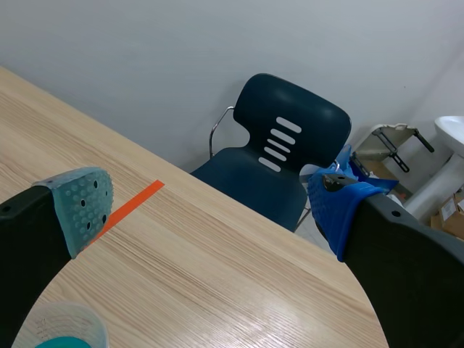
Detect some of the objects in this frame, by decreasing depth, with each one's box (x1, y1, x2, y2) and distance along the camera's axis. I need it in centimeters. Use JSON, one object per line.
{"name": "dark blue chair", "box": [191, 74, 351, 231], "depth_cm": 123.0}
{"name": "orange tape strip", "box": [91, 180, 165, 243], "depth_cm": 47.2}
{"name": "clear plastic cup", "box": [13, 302, 109, 348], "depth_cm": 27.7}

